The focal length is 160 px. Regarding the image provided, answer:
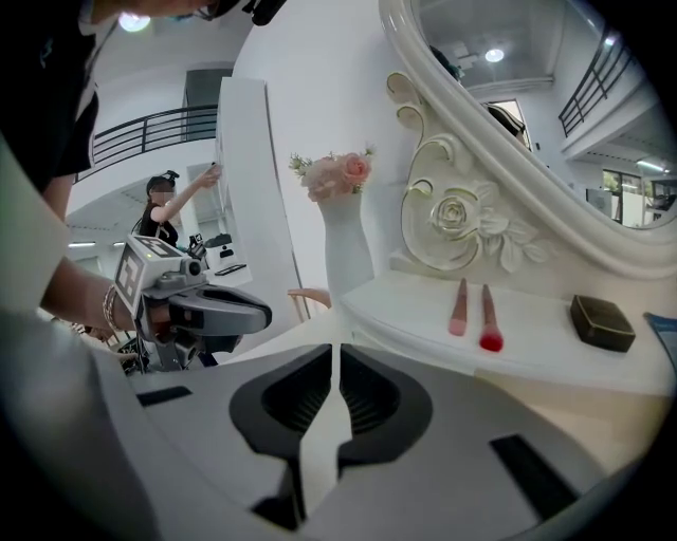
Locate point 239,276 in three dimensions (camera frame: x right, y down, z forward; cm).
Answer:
(-57.8, 4.9, 86.2)

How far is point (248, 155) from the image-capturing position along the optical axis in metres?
0.638

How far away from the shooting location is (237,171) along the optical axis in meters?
0.626

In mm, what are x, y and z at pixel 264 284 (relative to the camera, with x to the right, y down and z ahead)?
(-377, 87, 791)

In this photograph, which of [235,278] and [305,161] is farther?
[235,278]

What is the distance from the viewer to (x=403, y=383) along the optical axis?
0.054m

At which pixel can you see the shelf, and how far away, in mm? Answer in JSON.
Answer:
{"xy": [445, 316], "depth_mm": 144}

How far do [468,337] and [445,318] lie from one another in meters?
0.033

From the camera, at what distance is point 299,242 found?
77.9 cm

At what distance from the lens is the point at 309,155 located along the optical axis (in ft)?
1.596

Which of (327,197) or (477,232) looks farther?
(327,197)

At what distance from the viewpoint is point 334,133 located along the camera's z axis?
1.193 feet

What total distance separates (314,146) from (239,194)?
1.463ft

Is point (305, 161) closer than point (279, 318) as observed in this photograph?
Yes

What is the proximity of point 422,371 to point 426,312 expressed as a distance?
115 mm

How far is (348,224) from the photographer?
25.4 cm

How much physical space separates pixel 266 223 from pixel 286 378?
820mm

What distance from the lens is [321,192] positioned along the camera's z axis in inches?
9.16
